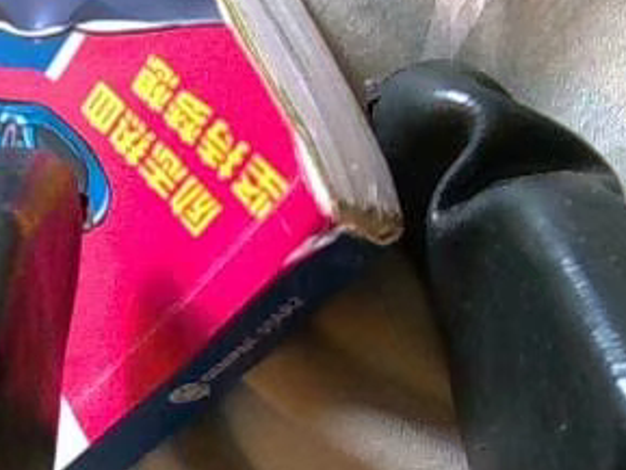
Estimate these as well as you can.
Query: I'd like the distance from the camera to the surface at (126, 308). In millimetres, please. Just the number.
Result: 106
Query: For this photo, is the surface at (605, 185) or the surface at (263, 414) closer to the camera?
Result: surface at (605, 185)
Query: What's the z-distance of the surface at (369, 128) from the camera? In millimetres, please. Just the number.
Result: 92
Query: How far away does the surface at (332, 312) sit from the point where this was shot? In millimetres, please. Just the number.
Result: 99
